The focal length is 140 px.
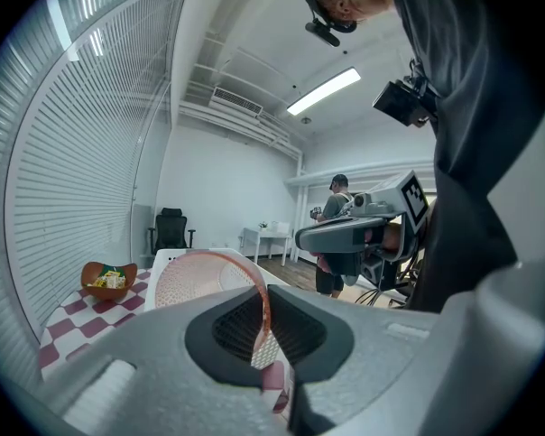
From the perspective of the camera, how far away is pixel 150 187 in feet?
4.47

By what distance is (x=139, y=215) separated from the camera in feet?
3.56

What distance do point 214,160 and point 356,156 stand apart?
9.338ft

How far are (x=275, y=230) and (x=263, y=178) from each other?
4.204ft

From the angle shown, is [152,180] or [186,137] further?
[186,137]

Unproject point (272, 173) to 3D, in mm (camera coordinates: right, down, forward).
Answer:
(15, -1105, 3310)

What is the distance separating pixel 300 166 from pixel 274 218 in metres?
1.42

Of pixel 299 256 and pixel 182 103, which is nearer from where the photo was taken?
pixel 182 103

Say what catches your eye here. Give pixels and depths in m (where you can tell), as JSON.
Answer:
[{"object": "white basket", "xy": [164, 256], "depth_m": 0.346}, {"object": "person", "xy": [341, 205]}, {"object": "translucent pink cup", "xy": [198, 280]}]

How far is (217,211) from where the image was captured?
8.514 feet

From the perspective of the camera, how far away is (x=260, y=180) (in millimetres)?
3109

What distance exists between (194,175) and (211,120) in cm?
107.5

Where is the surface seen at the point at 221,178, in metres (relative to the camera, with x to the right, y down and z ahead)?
(-1.022, -0.806, 2.585)

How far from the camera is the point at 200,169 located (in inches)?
91.70

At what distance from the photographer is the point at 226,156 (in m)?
2.60

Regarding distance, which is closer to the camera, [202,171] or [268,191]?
[202,171]

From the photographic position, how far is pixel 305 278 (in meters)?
2.43

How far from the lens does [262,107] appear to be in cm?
203.6
